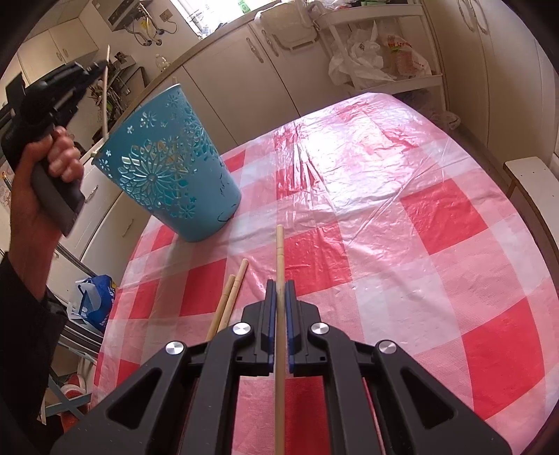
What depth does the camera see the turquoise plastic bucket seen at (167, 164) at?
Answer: It's roughly 17.3cm from the lens.
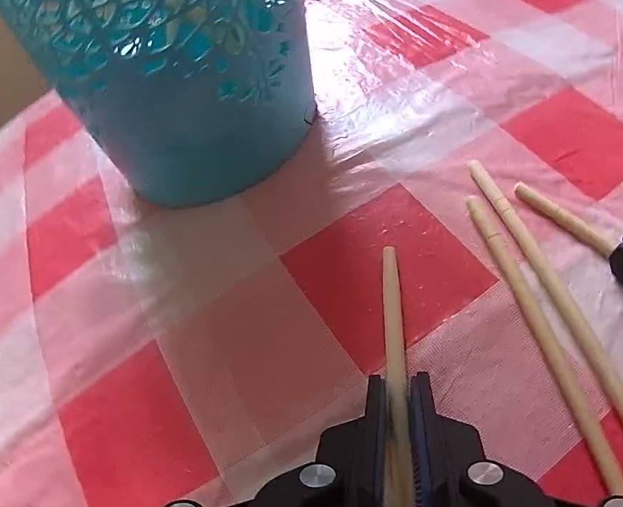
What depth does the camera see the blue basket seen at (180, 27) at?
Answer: It's roughly 11.6cm from the lens.
